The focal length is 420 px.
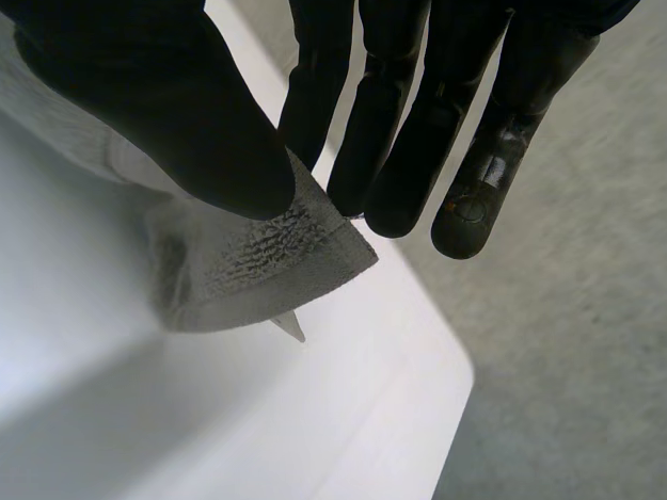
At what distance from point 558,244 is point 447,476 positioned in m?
0.526

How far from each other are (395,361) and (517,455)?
38.3 cm

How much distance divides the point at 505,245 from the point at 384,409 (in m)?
0.331

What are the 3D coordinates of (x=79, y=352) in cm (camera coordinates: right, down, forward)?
(-19.1, 7.7, 31.4)

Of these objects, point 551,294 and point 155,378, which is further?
point 551,294

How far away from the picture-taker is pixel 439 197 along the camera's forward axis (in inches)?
27.49

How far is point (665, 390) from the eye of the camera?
0.615 meters

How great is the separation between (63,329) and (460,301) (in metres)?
0.595

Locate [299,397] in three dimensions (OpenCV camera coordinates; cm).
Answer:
(-3.4, 14.8, 42.4)

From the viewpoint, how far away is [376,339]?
56.5 cm

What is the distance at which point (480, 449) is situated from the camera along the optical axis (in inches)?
31.32

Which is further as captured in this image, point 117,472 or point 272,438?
point 272,438

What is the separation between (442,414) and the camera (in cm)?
59.6

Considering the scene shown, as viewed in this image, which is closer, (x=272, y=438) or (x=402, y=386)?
(x=272, y=438)

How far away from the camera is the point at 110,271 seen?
365 millimetres

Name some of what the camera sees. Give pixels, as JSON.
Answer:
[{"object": "towel", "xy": [250, 262]}]

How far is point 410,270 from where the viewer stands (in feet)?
2.460

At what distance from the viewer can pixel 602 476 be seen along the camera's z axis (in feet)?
2.282
